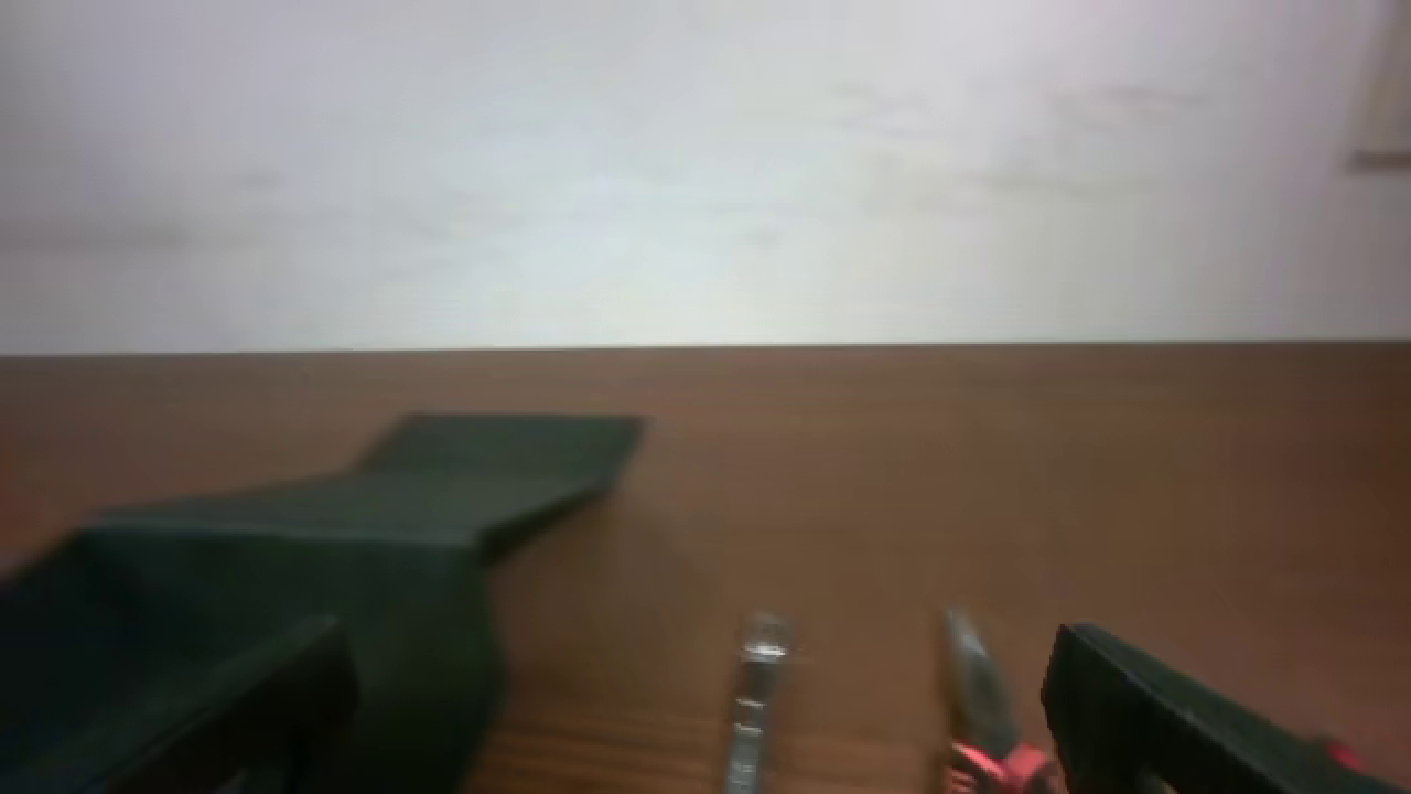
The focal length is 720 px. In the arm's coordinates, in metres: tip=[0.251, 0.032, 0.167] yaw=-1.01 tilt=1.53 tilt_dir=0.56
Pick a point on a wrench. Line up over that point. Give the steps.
Wrench: at (757, 689)
Spot straight below the gripper: below the image
Error right in the image ≈ 0.007 m
Error up in the image ≈ 0.149 m
Image right, in the arm's axes = (cos(yaw), sin(yaw)) = (cos(-1.01), sin(-1.01)) = (0.532, -0.847)
Image up, in the arm's axes = (-sin(yaw), cos(yaw)) = (0.847, 0.532)
Move = error right * image right + error up * image up = 0.007 * (0.532, -0.847) + 0.149 * (0.847, 0.532) = (0.130, 0.073) m
New position = tip + move = (0.251, 0.032) + (0.130, 0.073) = (0.381, 0.105) m
Distance to move = sqrt(0.130^2 + 0.073^2) = 0.149 m
Lined up already (within 0.02 m)? 0.149 >= 0.02, so no
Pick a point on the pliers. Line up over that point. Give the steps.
Pliers: at (979, 702)
Spot straight below the gripper: below the image
Error right in the image ≈ 0.093 m
Error up in the image ≈ 0.124 m
Image right, in the arm's axes = (cos(yaw), sin(yaw)) = (cos(-1.01), sin(-1.01)) = (0.532, -0.847)
Image up, in the arm's axes = (-sin(yaw), cos(yaw)) = (0.847, 0.532)
Move = error right * image right + error up * image up = 0.093 * (0.532, -0.847) + 0.124 * (0.847, 0.532) = (0.155, -0.013) m
New position = tip + move = (0.251, 0.032) + (0.155, -0.013) = (0.406, 0.019) m
Distance to move = sqrt(0.155^2 + (-0.013)^2) = 0.156 m
Lined up already (within 0.02 m)? 0.156 >= 0.02, so no
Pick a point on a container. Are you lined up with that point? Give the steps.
Container: at (331, 552)
Spot straight below the gripper: below the image
Error right in the image ≈ -0.168 m
Error up in the image ≈ 0.169 m
Image right, in the arm's axes = (cos(yaw), sin(yaw)) = (cos(-1.01), sin(-1.01)) = (0.532, -0.847)
Image up, in the arm's axes = (-sin(yaw), cos(yaw)) = (0.847, 0.532)
Move = error right * image right + error up * image up = -0.168 * (0.532, -0.847) + 0.169 * (0.847, 0.532) = (0.054, 0.232) m
New position = tip + move = (0.251, 0.032) + (0.054, 0.232) = (0.305, 0.264) m
Distance to move = sqrt(0.054^2 + 0.232^2) = 0.238 m
Lined up (within 0.02 m)? 0.238 >= 0.02, so no
